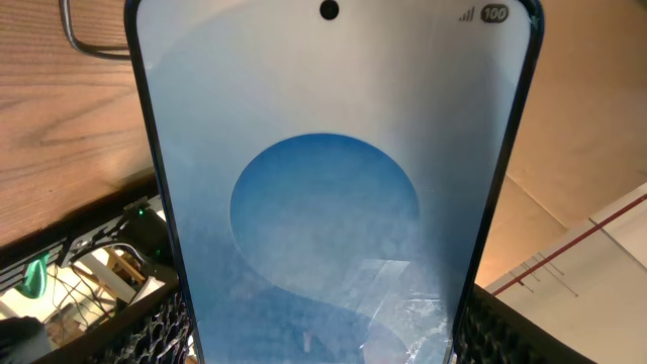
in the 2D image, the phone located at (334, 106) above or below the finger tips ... above
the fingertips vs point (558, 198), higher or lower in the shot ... lower
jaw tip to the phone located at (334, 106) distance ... 6 centimeters
